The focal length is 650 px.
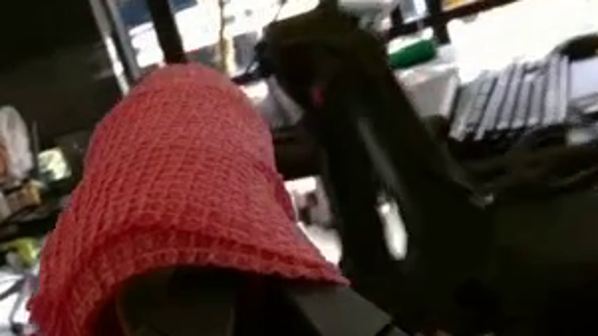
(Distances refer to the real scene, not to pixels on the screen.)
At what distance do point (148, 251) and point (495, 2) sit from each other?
3.25 metres

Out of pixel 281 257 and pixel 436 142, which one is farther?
pixel 436 142

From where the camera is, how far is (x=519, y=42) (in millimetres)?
3174

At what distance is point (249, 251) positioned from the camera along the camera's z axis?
92 mm

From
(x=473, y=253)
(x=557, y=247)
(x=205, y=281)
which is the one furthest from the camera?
(x=473, y=253)

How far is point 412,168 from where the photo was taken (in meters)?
0.47

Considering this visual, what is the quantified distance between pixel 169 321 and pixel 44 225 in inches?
88.69

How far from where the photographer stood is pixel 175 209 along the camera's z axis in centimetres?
9.4

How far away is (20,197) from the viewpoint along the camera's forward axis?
2319 mm

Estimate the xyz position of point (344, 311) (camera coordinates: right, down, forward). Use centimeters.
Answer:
(0.5, 1.7, 8.0)

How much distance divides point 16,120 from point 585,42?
289.1cm

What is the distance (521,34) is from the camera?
10.367ft

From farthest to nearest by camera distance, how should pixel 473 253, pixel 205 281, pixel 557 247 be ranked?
pixel 473 253 > pixel 557 247 > pixel 205 281

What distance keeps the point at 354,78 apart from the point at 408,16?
2789 millimetres

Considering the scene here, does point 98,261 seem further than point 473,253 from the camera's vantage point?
No

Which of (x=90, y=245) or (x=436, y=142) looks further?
(x=436, y=142)

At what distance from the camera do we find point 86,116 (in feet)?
11.04

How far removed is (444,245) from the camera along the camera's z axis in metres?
0.44

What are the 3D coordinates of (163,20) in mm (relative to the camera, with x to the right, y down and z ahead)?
(-232, -252, 1078)

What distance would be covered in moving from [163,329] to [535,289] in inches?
11.89

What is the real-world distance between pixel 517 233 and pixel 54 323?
297 mm

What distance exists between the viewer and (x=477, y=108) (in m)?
1.11

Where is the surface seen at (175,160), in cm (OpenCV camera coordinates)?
(-2.1, -0.1, 10.5)
